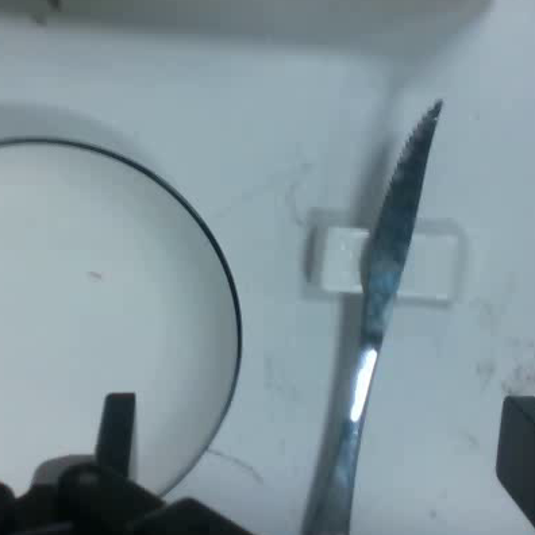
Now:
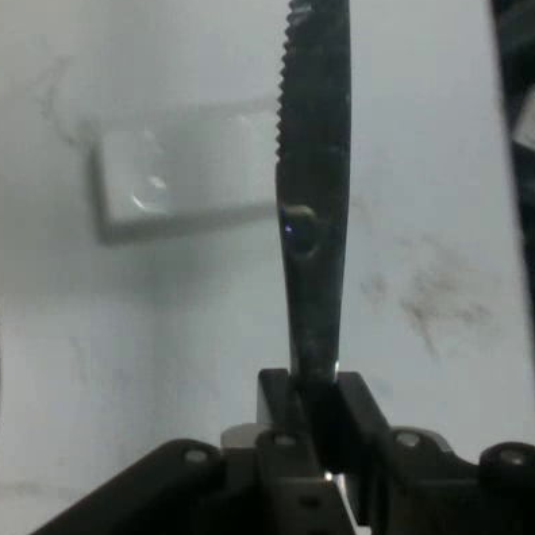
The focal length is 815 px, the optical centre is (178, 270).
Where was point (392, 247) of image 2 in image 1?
[505, 344]
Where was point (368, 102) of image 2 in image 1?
[514, 239]
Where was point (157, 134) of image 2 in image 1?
[365, 237]
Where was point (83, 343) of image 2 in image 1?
[274, 363]
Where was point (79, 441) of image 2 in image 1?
[256, 428]
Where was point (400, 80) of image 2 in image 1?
out of view
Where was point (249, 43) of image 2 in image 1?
[440, 181]
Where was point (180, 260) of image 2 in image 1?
[354, 321]
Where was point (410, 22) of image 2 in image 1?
out of view
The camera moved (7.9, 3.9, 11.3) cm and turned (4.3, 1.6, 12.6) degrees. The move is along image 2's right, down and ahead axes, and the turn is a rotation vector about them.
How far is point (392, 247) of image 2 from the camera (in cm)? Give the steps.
Same point in image 1: (505, 344)
Lens distortion: small
Corrected for the turn = (505, 344) rotated by (-4.3, -1.6, -12.6) degrees = (496, 334)
Parallax in x = 496 − 392 = 104 px
Pixels from centre = 496 − 178 = 318 px
Depth = (focal length × move right − pixels from centre × move ahead) / parallax = (815 × 7.9 − 318 × 11.3) / 104 = (6438.5 − 3593.4) / 104 = 2845.1 / 104 = 27.4 cm
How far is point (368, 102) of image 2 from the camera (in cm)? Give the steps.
Same point in image 1: (514, 239)
Lens distortion: small
Corrected for the turn = (514, 239) rotated by (-4.3, -1.6, -12.6) degrees = (479, 231)
Parallax in y = 231 − 102 = 129 px
Pixels from centre = 231 − 270 = -39 px
Depth = (focal length × move down − pixels from centre × move ahead) / parallax = (815 × 3.9 − (-39) × 11.3) / 129 = (3178.5 − (-440.7)) / 129 = 3619.2 / 129 = 28.1 cm
